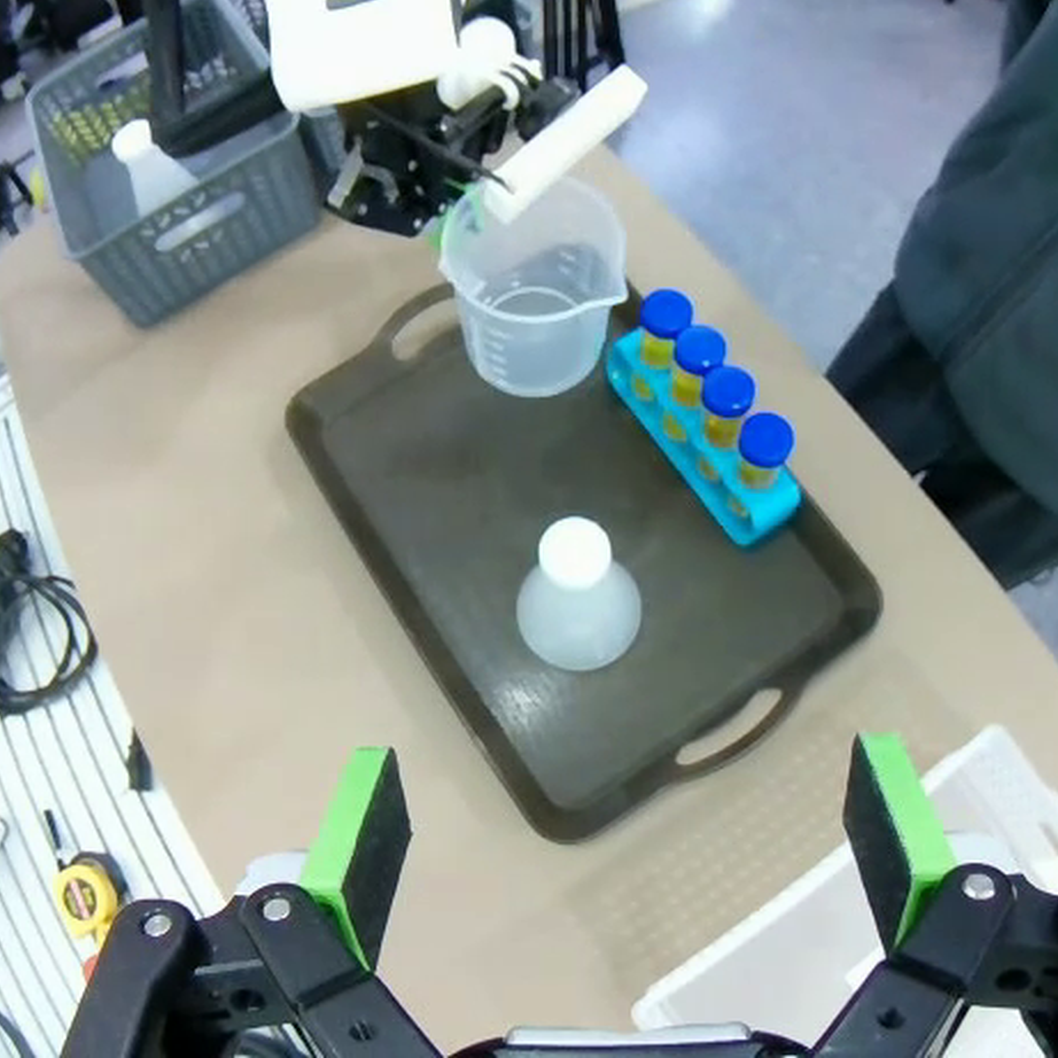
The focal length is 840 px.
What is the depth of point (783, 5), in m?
2.169
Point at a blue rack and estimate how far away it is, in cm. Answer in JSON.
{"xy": [747, 512], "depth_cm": 56.6}
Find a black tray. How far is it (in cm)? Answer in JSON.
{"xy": [441, 471], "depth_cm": 60.8}
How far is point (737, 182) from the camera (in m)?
1.874
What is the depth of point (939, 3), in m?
2.249
